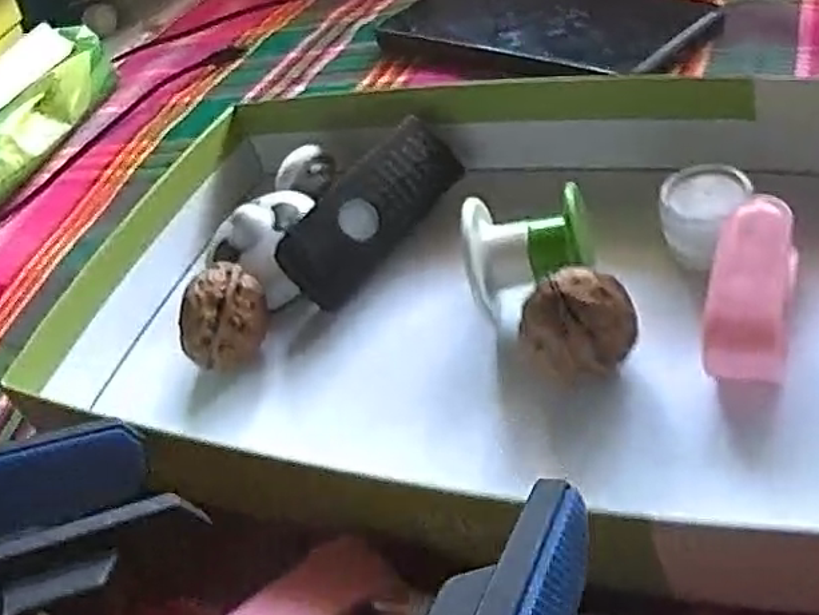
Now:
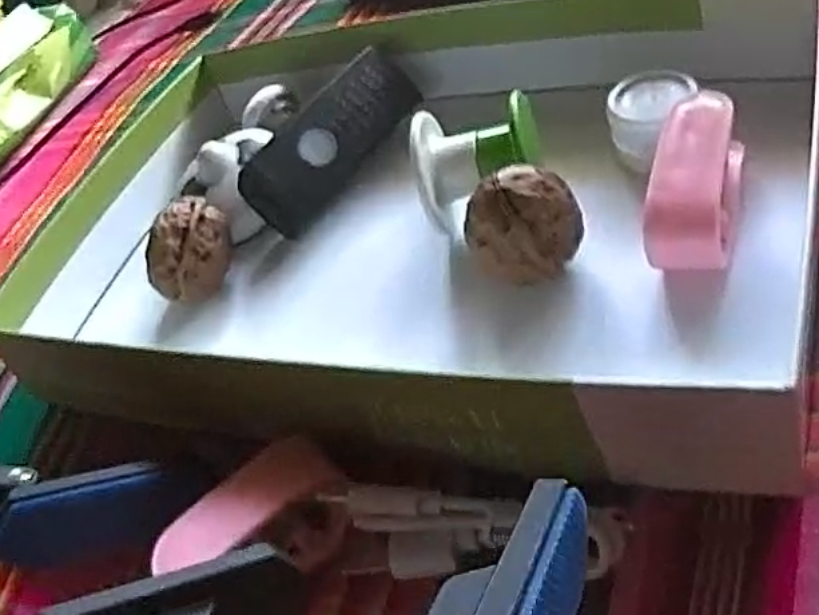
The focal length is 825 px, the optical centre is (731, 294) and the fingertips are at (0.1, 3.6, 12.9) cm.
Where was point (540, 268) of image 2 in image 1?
[595, 372]
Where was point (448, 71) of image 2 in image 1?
[492, 145]
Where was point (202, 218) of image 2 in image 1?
[239, 288]
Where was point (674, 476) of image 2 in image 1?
[732, 595]
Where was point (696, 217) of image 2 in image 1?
[757, 330]
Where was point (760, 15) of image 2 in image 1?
[815, 111]
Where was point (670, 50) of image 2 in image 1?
[721, 140]
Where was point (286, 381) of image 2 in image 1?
[337, 484]
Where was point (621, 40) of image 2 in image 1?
[672, 127]
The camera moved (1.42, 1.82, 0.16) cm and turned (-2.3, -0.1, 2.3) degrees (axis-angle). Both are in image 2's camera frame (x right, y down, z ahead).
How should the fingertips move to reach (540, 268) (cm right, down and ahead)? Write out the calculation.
In image 1: (595, 372)
Lens distortion: small
Corrected for the turn = (595, 372) rotated by (2.3, 0.1, -2.3) degrees = (599, 344)
Shift in y = 344 - 268 = 76 px
Pixels from centre = 344 - 294 = 50 px
Depth = (focal length · move down - pixels from centre · move ahead) / shift = (825 · 1.82 - 50 · 0.16) / 76 = (1501.5 - 8) / 76 = 1493.5 / 76 = 19.7 cm
Right of the camera = (x - centre x) · depth / focal length = (540 - 731) · 19.7 / 825 = -4.6 cm
Down from the camera = (y - centre y) · depth / focal length = (268 - 294) · 19.7 / 825 = -0.6 cm
From the fingertips = (right, down, depth) - fingertips = (-4.6, -0.6, 19.7) - (0.1, 3.6, 12.9) = (-4.7, -4.2, 6.8) cm
If I closed now, would that point be between the fingertips? no
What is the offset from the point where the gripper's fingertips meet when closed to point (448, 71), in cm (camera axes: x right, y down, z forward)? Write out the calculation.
In image 1: (492, 145)
Lens distortion: too large to triangulate
Depth by eye ≈ 26.1 cm
Right of the camera ≈ -9.6 cm
Down from the camera ≈ -7.6 cm
From the fingertips = (right, down, depth) - fingertips = (-9.6, -7.6, 26.1) - (0.1, 3.6, 12.9) = (-9.7, -11.2, 13.2) cm
If I closed now, would that point be between the fingertips? no
